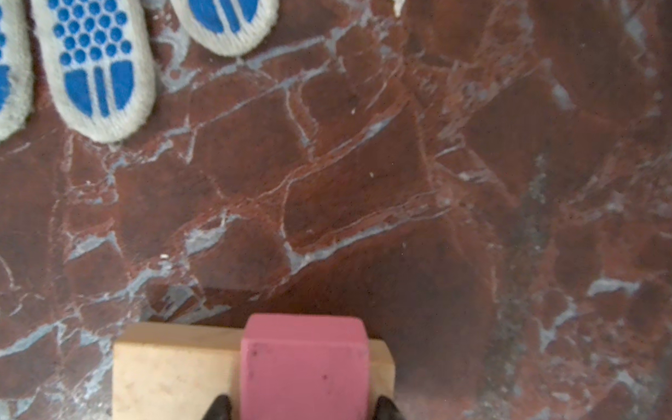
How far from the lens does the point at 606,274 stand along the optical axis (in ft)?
0.386

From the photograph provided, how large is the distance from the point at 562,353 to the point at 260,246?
3.72 inches

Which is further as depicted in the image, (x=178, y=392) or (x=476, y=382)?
(x=476, y=382)

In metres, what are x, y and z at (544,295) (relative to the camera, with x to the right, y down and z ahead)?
(0.060, 0.024, 0.117)

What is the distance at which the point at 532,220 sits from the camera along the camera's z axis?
0.114m

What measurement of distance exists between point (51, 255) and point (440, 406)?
0.125 metres

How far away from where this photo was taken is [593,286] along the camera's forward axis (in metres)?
0.118

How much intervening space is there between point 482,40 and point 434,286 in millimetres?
67

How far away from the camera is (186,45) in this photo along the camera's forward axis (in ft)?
0.331

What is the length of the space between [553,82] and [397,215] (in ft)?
0.183

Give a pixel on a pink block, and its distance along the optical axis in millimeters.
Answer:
[303,411], 85 millimeters

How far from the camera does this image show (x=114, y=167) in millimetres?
103

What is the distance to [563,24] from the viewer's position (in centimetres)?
10.9

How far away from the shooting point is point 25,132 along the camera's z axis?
100 mm

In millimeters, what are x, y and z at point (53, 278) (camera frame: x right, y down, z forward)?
(-86, 19, 104)

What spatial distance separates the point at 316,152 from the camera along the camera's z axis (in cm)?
10.7
